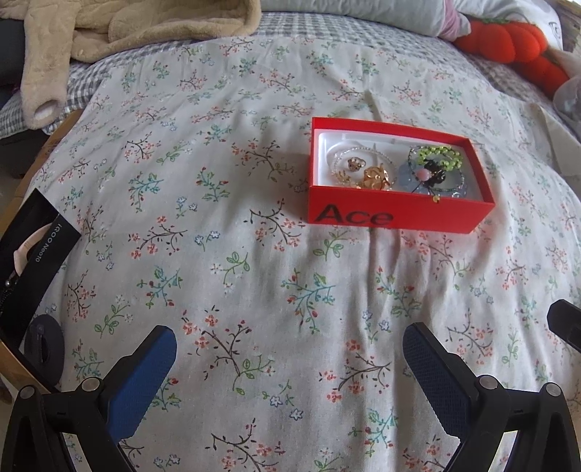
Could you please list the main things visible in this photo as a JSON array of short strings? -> ["red box with jewellery inside", "floral sheet", "checked fabric", "beige fleecy garment", "black box at the left edge", "red-orange plush-looking item", "black gripper fingers with blue pads"]
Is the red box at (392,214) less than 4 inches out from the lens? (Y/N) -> N
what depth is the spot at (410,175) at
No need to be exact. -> 9 inches
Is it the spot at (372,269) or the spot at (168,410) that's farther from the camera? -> the spot at (372,269)
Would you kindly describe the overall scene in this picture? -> A pale sheet printed with small flowers and leafy sprigs covers most of the view, with a container of bracelets and other jewellery resting on it. A beige fleecy garment, checked fabric and a red-orange plush-looking item lie towards the back, and a black box is at the left edge. Black gripper parts with blue pads reach in from the bottom.
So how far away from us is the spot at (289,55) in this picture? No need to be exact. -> 15 inches
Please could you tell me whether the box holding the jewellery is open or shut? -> It is open.
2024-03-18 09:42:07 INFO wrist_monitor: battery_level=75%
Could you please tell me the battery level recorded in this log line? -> The recorded battery level is 75%.
